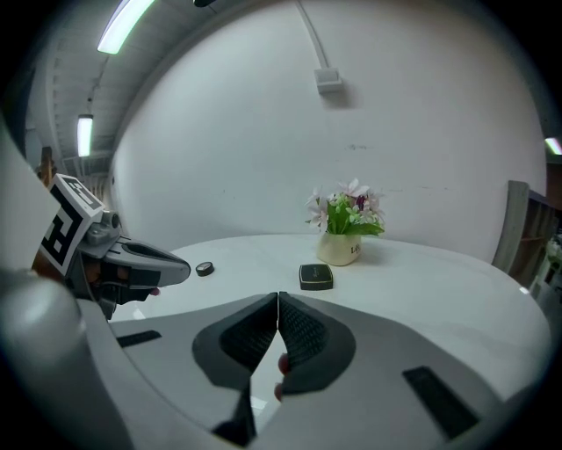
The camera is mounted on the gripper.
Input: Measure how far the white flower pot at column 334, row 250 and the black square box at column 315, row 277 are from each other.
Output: ~8.6 centimeters
